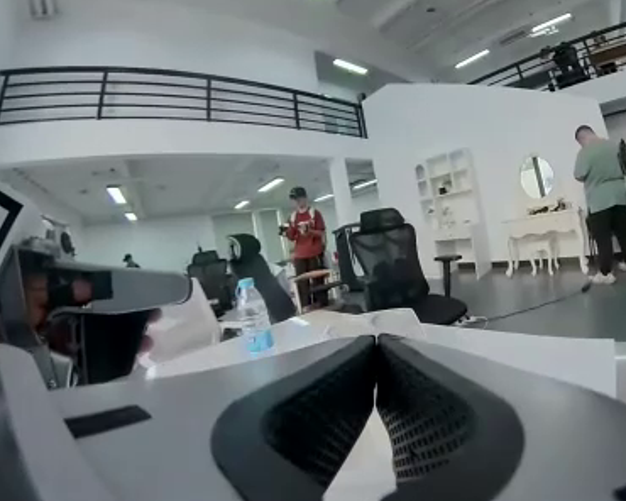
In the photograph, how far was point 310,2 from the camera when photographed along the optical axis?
398.1 cm

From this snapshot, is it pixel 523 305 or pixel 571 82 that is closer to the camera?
pixel 523 305

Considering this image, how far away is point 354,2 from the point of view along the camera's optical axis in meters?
4.091

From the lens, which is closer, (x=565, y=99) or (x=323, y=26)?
(x=565, y=99)

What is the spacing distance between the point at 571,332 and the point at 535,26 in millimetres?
8036

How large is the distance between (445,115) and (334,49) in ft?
9.665

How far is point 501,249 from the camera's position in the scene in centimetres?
301.3

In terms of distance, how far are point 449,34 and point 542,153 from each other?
5.258m

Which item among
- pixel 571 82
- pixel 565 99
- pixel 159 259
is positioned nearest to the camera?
pixel 565 99

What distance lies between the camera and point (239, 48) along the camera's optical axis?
3491 mm

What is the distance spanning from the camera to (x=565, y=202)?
2099mm

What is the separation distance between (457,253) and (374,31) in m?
5.821

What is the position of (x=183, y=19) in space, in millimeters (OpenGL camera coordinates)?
(-2308, 3440, -3014)

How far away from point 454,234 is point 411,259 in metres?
2.153

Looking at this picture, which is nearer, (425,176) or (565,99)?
(565,99)

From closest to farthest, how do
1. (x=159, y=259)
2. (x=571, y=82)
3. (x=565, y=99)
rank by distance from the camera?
(x=565, y=99), (x=571, y=82), (x=159, y=259)

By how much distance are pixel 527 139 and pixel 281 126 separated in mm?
3628

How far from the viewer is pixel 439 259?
155.7 centimetres

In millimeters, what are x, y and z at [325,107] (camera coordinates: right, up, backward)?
(135, 2556, -4167)

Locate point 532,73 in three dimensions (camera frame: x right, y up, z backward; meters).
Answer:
(4.458, 3.663, -3.219)

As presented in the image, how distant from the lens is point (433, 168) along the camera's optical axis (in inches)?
140.55

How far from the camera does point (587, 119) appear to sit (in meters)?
1.691

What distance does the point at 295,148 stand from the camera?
381.0cm
